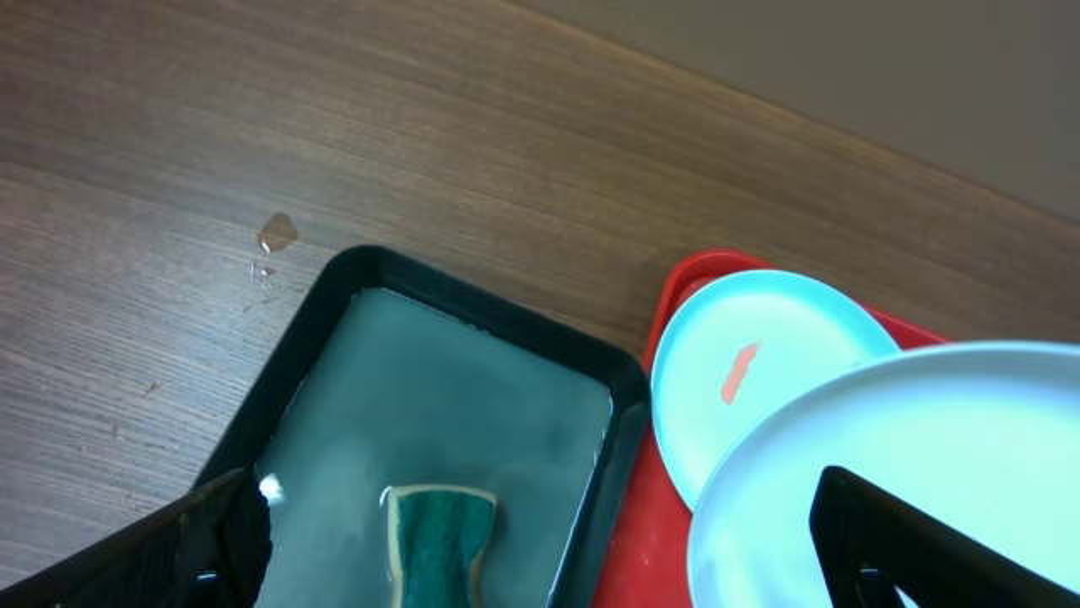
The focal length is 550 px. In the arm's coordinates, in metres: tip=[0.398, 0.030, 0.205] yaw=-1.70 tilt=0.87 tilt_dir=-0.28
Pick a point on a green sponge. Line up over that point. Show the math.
Green sponge: at (441, 514)
Spot straight below the gripper: (470, 520)
Offset right in the picture: about -0.015 m
Offset up in the picture: about 0.003 m
Picture right, in the arm's axes = (cos(yaw), sin(yaw)) = (cos(-1.70), sin(-1.70)) = (-0.129, -0.992)
Picture up, in the arm's axes = (-sin(yaw), cos(yaw)) = (0.992, -0.129)
Move = offset right * picture right + offset up * picture up = -0.015 * (-0.129, -0.992) + 0.003 * (0.992, -0.129) = (0.005, 0.014) m
New position = tip + move = (0.398, 0.030) + (0.005, 0.014) = (0.403, 0.044) m
Length of the move = sqrt(0.005^2 + 0.014^2) = 0.015 m
Lined up already (within 0.02 m)? 0.015 < 0.02, so yes
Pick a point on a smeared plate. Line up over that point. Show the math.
Smeared plate: at (766, 335)
Spot straight below the gripper: (470, 520)
Offset right in the picture: about 0.190 m
Offset up in the picture: about 0.116 m
Picture right, in the arm's axes = (cos(yaw), sin(yaw)) = (cos(-1.70), sin(-1.70)) = (-0.129, -0.992)
Picture up, in the arm's axes = (-sin(yaw), cos(yaw)) = (0.992, -0.129)
Move = offset right * picture right + offset up * picture up = 0.190 * (-0.129, -0.992) + 0.116 * (0.992, -0.129) = (0.091, -0.203) m
New position = tip + move = (0.398, 0.030) + (0.091, -0.203) = (0.489, -0.173) m
Length of the move = sqrt(0.091^2 + (-0.203)^2) = 0.222 m
Lined up already (within 0.02 m)? 0.222 >= 0.02, so no
